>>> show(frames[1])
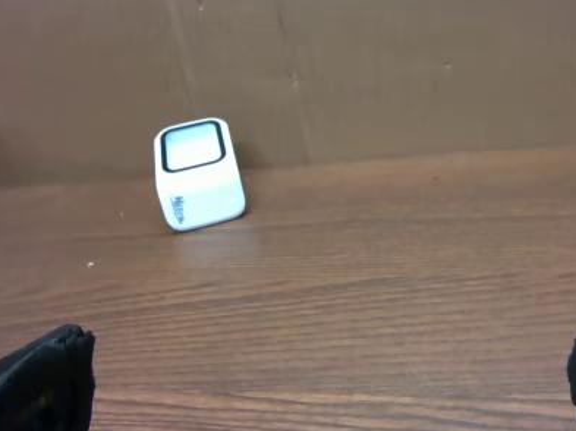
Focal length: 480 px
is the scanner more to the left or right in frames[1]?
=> left
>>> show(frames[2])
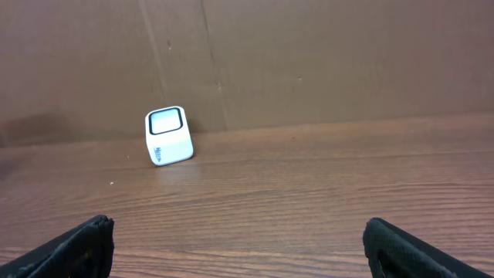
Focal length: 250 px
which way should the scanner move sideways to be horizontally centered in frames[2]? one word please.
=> right
